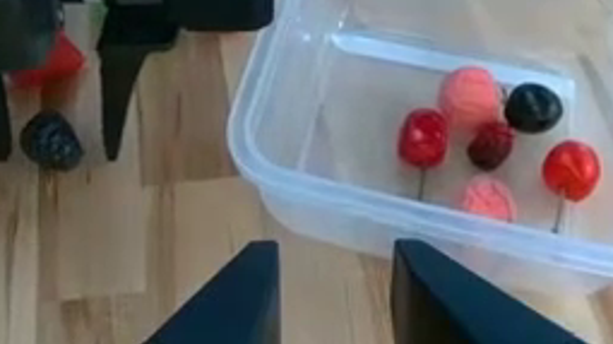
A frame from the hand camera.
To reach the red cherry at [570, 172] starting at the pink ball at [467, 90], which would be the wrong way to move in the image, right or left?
left
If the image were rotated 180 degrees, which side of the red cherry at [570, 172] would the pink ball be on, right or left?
right
